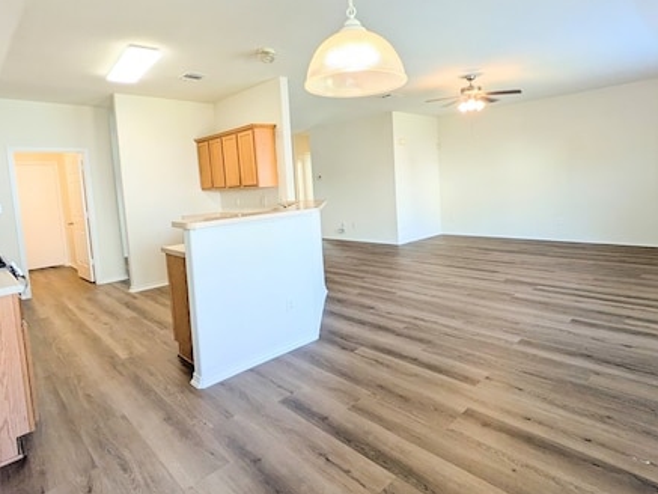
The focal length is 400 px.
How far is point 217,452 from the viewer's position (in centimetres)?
230

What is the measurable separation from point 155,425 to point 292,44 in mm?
3358

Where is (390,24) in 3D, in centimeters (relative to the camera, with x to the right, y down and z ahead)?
(57, -204, 345)

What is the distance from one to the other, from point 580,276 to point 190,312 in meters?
4.65

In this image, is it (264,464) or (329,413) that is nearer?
(264,464)

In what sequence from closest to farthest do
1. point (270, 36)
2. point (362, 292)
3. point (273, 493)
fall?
point (273, 493)
point (270, 36)
point (362, 292)

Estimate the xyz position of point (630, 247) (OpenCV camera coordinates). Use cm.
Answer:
(498, -1, 640)

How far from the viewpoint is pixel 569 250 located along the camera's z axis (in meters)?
6.53

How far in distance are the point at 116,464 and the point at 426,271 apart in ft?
14.4

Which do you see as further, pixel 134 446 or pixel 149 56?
pixel 149 56

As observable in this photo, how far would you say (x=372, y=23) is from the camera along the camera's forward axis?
3.42m

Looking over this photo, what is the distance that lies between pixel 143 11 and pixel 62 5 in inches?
20.7

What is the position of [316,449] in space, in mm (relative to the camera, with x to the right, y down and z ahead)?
(-54, 1057, 2250)

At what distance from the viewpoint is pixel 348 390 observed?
2.80 m

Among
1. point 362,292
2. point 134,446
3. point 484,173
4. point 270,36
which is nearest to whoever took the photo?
point 134,446

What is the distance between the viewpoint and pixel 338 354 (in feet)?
11.0

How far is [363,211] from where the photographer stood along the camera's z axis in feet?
28.3

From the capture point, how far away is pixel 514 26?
354 centimetres

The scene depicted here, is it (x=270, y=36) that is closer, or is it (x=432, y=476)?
(x=432, y=476)

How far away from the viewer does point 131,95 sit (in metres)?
5.41

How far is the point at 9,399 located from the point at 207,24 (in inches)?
115

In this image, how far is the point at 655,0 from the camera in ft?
9.54

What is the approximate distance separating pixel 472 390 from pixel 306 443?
1127 mm
